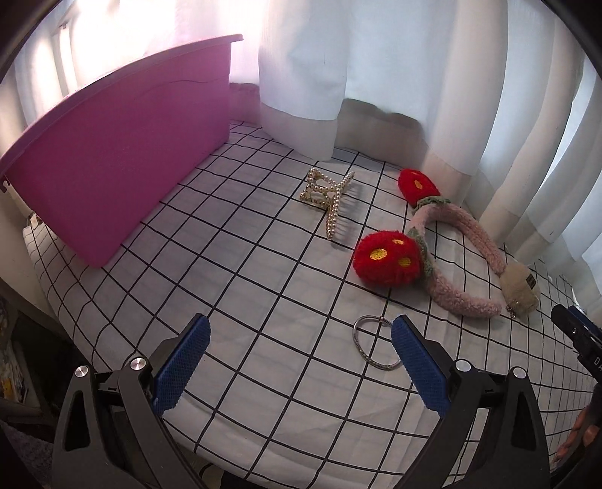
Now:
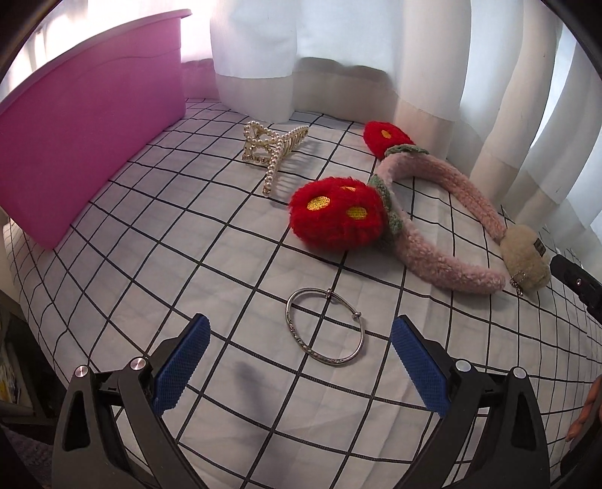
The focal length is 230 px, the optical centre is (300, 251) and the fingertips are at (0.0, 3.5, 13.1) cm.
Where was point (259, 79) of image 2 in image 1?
[311, 119]
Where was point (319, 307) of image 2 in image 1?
[374, 329]
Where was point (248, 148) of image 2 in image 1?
[308, 192]
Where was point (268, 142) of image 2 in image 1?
[327, 189]
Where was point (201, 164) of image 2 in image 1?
[260, 199]
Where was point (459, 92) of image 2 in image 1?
[481, 152]
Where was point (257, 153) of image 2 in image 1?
[313, 195]
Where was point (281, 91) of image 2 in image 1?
[328, 132]
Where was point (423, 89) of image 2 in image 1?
[451, 146]
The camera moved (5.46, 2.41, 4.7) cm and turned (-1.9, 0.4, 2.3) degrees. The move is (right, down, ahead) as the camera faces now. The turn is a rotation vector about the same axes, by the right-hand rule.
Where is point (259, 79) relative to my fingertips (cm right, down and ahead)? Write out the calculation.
In image 1: (311, 119)
Lens distortion: too large to triangulate
Estimated depth: about 21.9 cm
Right of the camera: about -5.0 cm
Down from the camera: about -21.0 cm
From the fingertips = (right, down, depth) - fingertips = (-5.0, -21.0, 21.9) - (0.0, 3.5, 13.1) = (-5.0, -24.5, 8.8) cm
Between the fingers? no
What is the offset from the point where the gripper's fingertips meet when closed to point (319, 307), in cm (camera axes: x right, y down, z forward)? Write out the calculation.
In image 1: (374, 329)
Lens distortion: too large to triangulate
Estimated depth: about 14.3 cm
Right of the camera = (x - centre x) * depth / focal length = (319 - 300) * 14.3 / 230 = 1.2 cm
Down from the camera = (y - centre y) * depth / focal length = (307 - 251) * 14.3 / 230 = 3.5 cm
From the fingertips = (right, down, depth) - fingertips = (1.2, 3.5, 14.3) - (0.0, 3.5, 13.1) = (1.2, 0.0, 1.2) cm
Between the fingers? maybe
